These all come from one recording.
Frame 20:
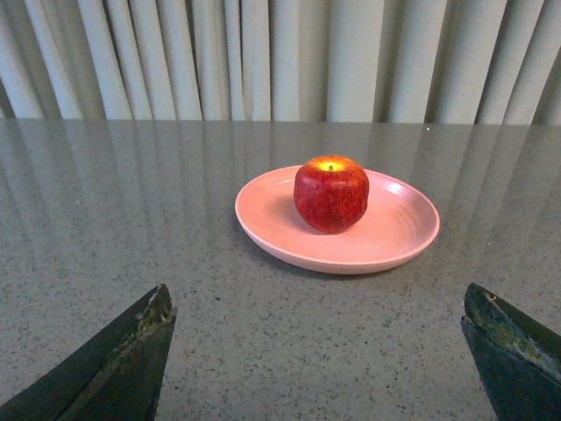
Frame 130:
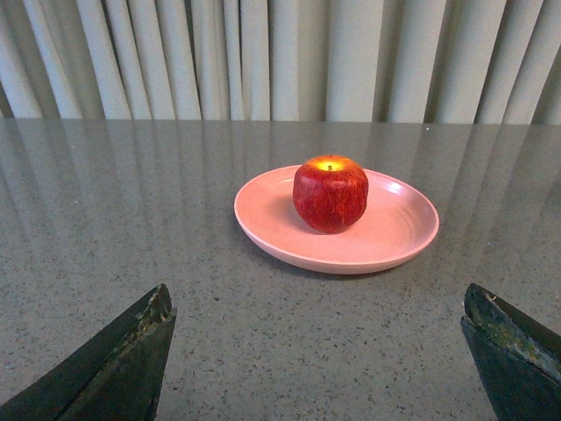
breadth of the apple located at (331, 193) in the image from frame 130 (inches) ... 3
